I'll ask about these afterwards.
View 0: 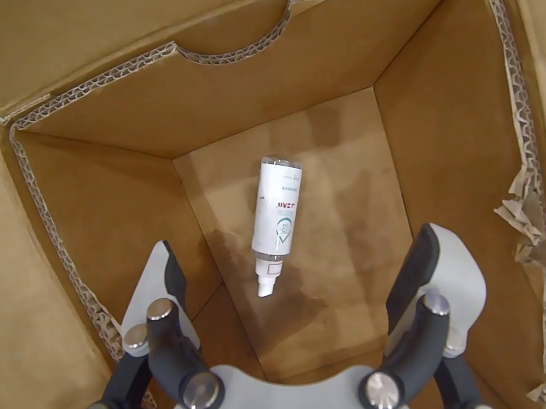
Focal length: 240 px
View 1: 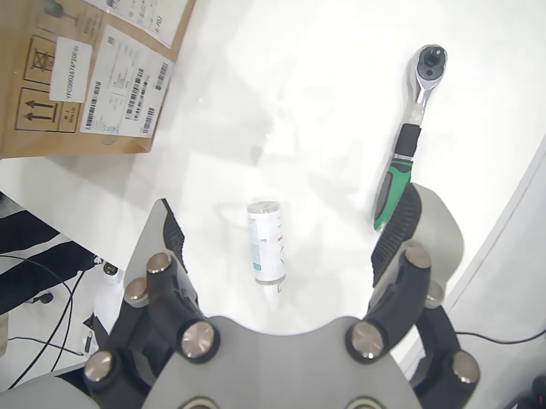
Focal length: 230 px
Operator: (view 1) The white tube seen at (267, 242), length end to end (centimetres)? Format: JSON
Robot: {"estimate_cm": 14.0}
